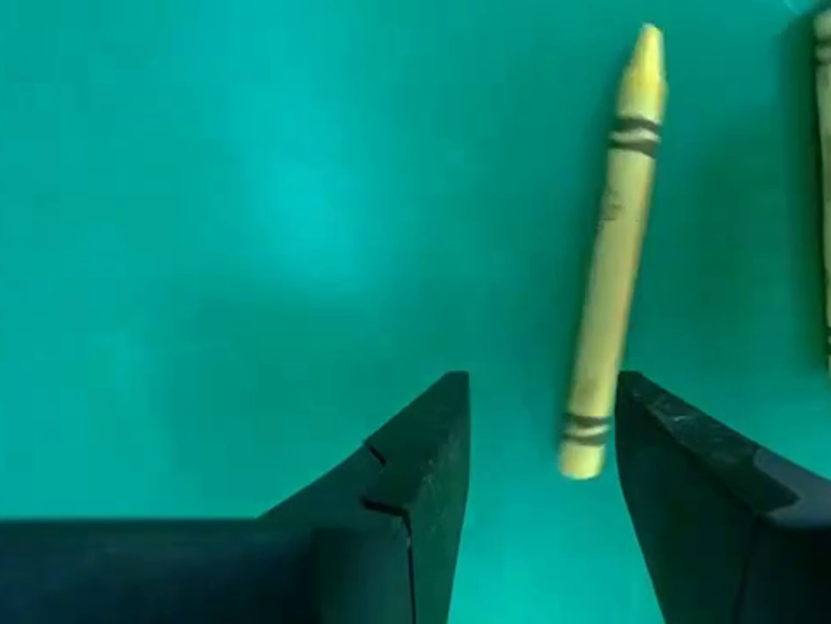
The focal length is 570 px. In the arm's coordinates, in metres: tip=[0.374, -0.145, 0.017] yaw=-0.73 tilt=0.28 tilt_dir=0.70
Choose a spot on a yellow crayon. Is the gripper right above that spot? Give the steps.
Yellow crayon: at (610, 326)
Where the gripper would land: (544, 387)
Error right in the picture ≈ 0.012 m
Error up in the picture ≈ 0.013 m
Picture right, in the arm's axes = (cos(yaw), sin(yaw)) = (cos(-0.73), sin(-0.73)) = (0.745, -0.667)
Picture up, in the arm's axes = (-sin(yaw), cos(yaw)) = (0.667, 0.745)
Move = error right × picture right + error up × picture up = 0.012 × (0.745, -0.667) + 0.013 × (0.667, 0.745) = (0.018, 0.002) m
New position = tip + move = (0.374, -0.145) + (0.018, 0.002) = (0.392, -0.143) m
Length of the move = √(0.018² + 0.002²) = 0.018 m
Lined up (within 0.02 m)? 0.018 < 0.02, so yes
